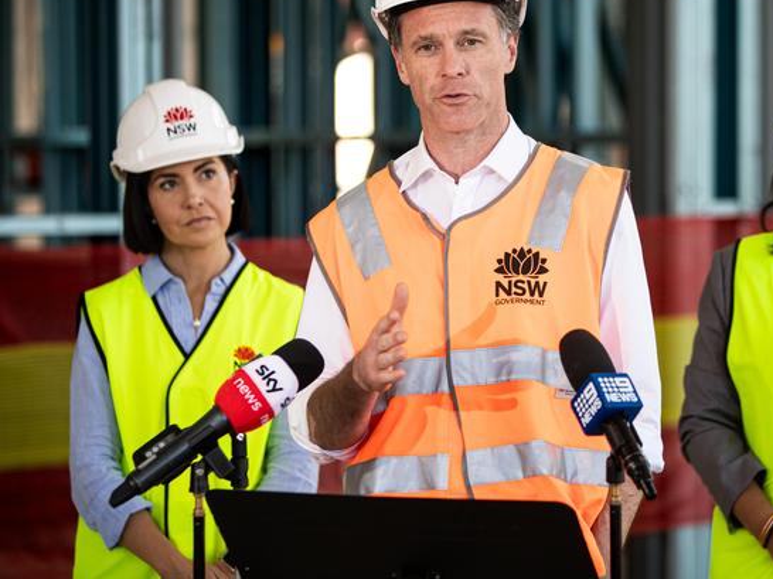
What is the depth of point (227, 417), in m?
3.741
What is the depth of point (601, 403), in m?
3.448
